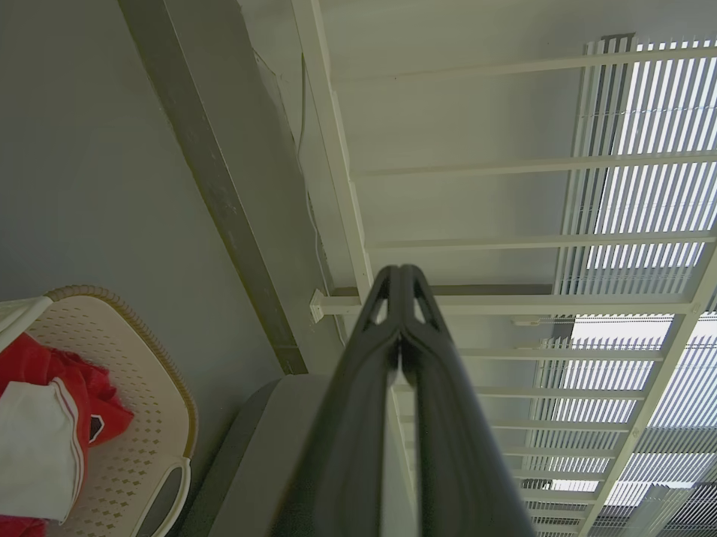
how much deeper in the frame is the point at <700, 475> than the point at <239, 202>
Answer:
29.2 inches
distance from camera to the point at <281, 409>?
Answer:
28.1 inches
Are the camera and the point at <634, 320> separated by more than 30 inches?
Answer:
Yes
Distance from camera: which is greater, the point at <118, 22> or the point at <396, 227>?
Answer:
The point at <396, 227>
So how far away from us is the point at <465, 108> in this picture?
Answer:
34.3 inches
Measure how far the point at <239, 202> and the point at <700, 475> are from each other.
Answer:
85.0 inches
